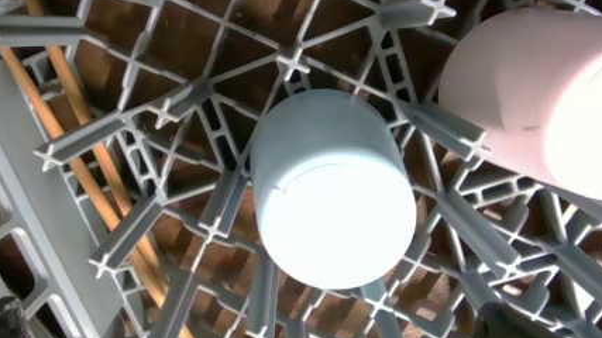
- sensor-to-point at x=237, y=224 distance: 28 cm
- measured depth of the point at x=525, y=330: 8 cm
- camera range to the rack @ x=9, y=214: 21 cm
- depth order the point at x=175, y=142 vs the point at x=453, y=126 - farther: The point at x=175, y=142
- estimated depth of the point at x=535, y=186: 26 cm
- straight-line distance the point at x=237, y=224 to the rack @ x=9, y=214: 13 cm
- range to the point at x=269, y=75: 25 cm
